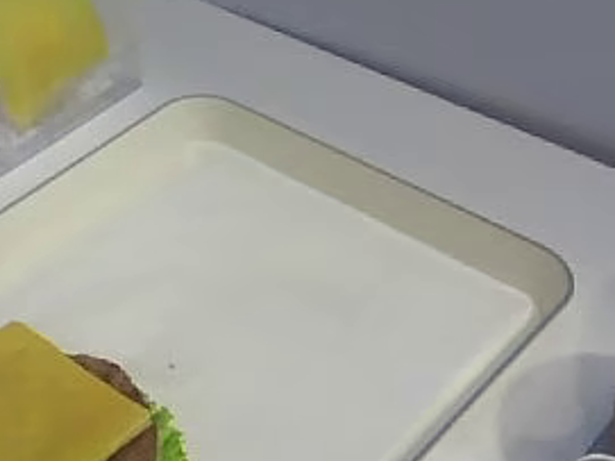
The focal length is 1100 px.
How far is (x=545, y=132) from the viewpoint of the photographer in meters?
0.664

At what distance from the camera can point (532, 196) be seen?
0.620 m

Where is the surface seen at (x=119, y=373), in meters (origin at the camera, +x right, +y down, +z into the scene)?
(-0.078, 0.060, 0.454)

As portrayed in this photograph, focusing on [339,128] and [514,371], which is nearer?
[514,371]

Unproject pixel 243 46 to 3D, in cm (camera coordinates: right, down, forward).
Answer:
(-4.2, -12.0, 73.3)

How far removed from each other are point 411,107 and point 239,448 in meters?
0.280

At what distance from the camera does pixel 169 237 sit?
584mm

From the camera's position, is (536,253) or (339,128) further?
(339,128)

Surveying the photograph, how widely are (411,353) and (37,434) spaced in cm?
18.8

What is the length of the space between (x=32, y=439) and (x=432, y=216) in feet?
0.829

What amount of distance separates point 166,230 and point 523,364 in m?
0.195

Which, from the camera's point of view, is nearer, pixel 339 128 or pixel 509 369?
pixel 509 369

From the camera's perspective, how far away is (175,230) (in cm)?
58.7

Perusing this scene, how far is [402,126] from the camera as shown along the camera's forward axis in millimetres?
669

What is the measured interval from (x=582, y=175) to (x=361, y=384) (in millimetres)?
203

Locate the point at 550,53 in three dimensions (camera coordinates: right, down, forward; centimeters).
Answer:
(13.1, -9.6, 63.3)

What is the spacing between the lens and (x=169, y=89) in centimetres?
69.6

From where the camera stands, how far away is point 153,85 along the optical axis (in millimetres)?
699

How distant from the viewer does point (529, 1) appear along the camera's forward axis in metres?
0.624

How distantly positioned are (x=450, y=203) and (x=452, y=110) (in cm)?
11.8

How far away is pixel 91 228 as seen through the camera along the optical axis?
58.6 centimetres
